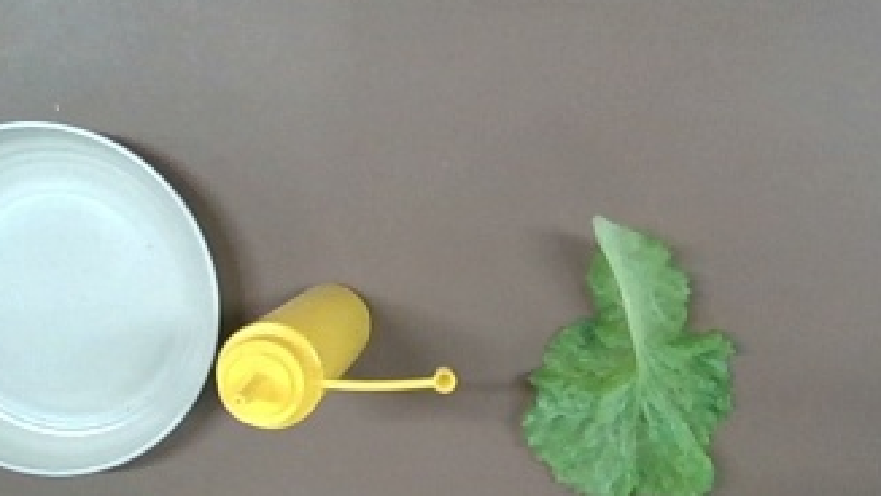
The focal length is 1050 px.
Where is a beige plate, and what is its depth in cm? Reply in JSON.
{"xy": [41, 297], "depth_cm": 59.3}
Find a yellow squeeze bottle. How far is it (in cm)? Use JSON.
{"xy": [292, 365], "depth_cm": 44.5}
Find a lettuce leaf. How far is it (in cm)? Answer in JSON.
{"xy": [631, 381], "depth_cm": 57.4}
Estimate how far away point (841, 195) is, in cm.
57.7
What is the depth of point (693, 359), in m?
0.579
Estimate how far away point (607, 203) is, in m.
0.582
